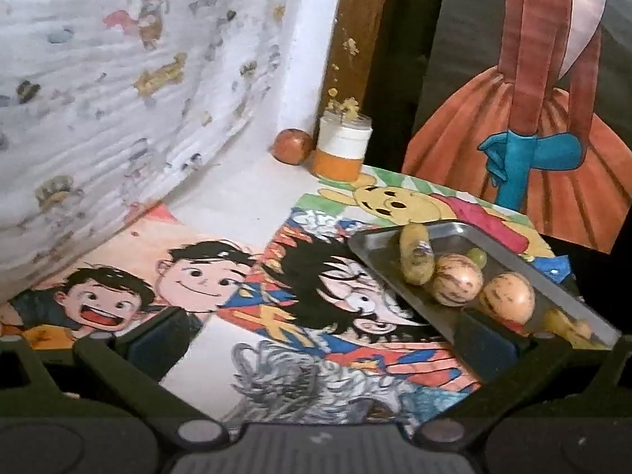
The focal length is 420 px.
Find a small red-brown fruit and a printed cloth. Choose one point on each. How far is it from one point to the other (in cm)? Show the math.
Small red-brown fruit: pixel (293, 146), depth ≈ 66.4 cm
Printed cloth: pixel (38, 17), depth ≈ 17.6 cm
Difference across the image ≈ 11.5 cm
Depth difference = 66.4 - 17.6 = 48.8 cm
Total distance = sqrt(difference across the image^2 + depth difference^2) = sqrt(11.5^2 + 48.8^2) = 50.1 cm
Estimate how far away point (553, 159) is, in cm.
82.4
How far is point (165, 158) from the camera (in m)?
0.370
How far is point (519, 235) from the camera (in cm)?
58.6
